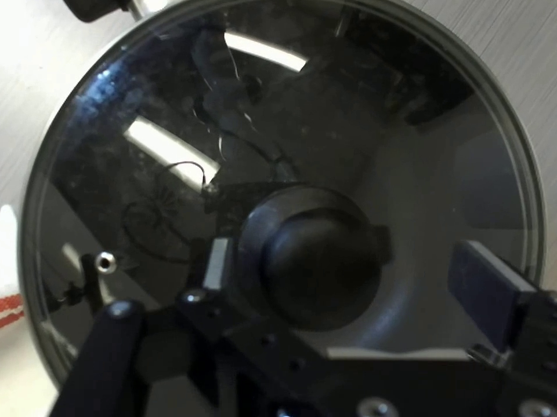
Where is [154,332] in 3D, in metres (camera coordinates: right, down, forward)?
(-0.032, 0.032, 0.107)

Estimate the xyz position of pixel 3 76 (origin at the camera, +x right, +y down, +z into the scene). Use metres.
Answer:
(-0.182, -0.088, 0.275)

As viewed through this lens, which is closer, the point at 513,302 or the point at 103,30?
the point at 513,302

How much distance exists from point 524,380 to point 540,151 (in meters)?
0.311

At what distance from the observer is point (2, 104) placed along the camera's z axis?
0.908 ft

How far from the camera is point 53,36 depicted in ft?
0.913

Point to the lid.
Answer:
(411, 156)

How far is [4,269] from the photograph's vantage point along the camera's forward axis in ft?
0.828

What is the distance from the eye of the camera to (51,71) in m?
0.279

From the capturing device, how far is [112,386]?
81mm

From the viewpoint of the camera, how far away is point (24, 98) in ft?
0.913

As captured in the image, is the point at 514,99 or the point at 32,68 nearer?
the point at 32,68

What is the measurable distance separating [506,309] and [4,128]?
30.4 centimetres

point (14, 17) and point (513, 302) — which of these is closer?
point (513, 302)

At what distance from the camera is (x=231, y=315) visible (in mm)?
103

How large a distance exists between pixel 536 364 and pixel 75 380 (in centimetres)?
9.0

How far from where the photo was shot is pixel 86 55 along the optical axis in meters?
0.283

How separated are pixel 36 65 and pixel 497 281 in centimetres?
29.5
